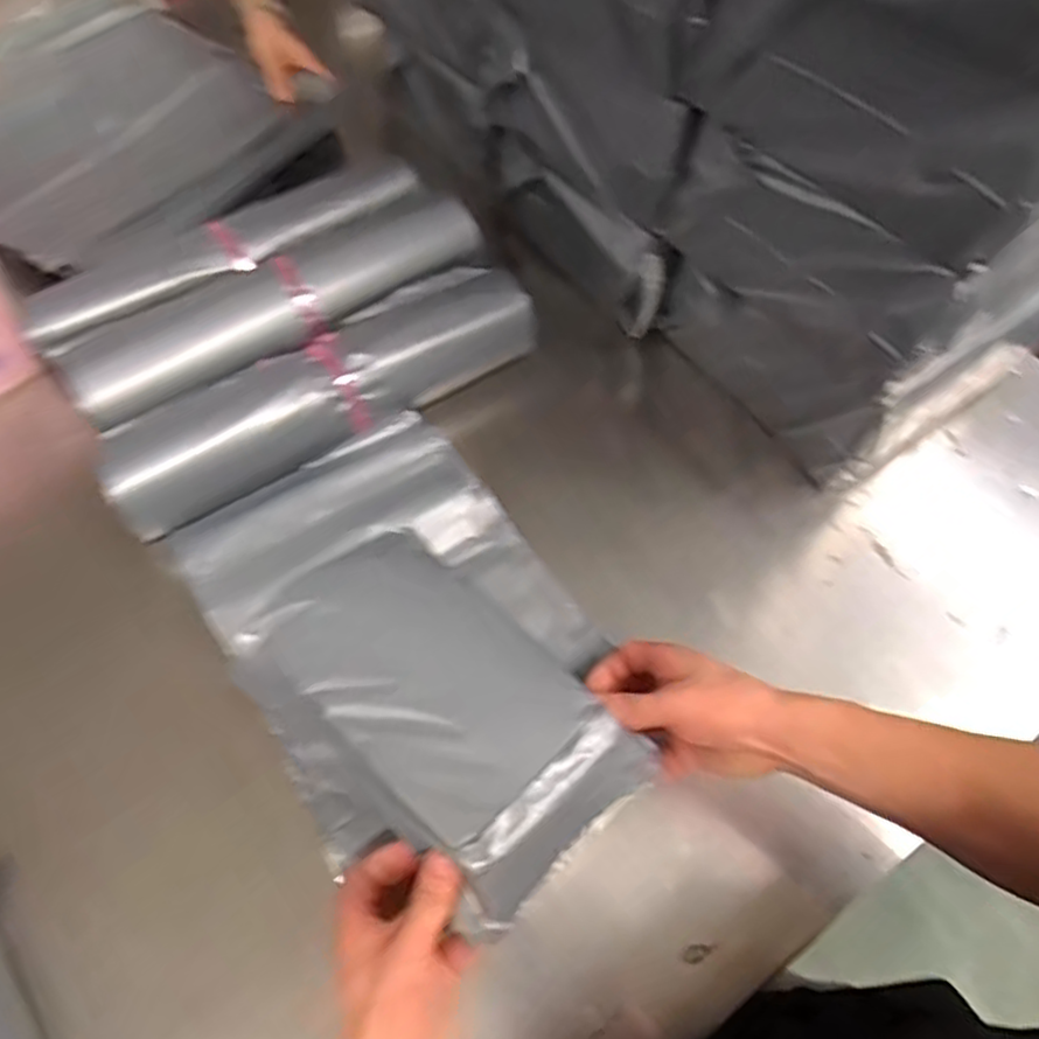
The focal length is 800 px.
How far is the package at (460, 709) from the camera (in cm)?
52.9
